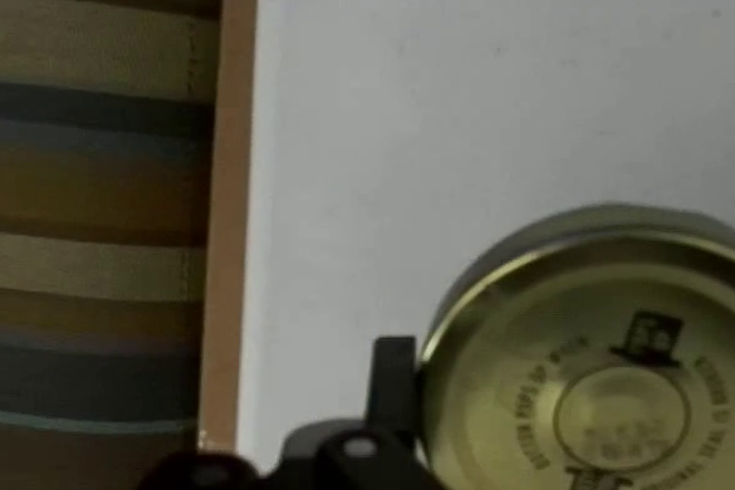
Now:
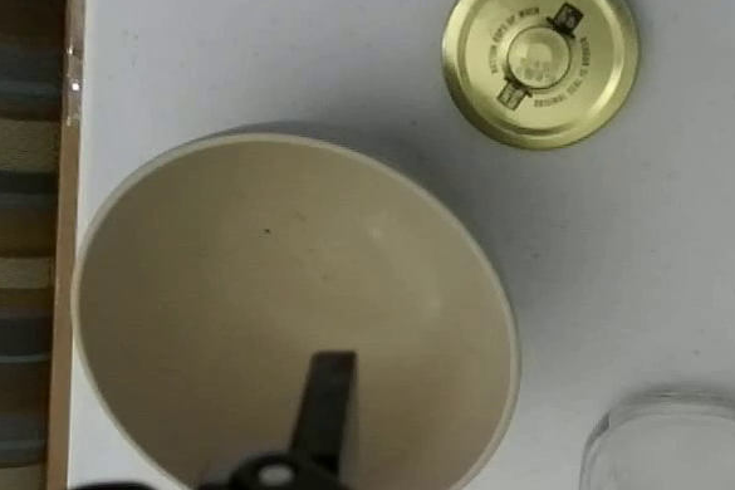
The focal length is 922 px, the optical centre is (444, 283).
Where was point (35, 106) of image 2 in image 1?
out of view
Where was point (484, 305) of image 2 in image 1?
out of view
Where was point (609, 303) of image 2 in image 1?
out of view
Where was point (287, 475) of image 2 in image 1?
on the gripper
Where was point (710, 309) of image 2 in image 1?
out of view
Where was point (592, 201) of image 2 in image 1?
out of view
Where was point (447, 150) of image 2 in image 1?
out of view
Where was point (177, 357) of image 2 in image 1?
out of view
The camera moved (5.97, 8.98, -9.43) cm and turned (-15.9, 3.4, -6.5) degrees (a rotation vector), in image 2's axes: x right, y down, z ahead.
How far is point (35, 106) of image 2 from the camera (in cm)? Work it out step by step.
Match in image 1: out of view, so can't triangulate
Estimated depth ≈ 43.0 cm
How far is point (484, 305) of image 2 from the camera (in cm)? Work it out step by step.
Match in image 1: out of view, so can't triangulate
Estimated depth ≈ 31.0 cm
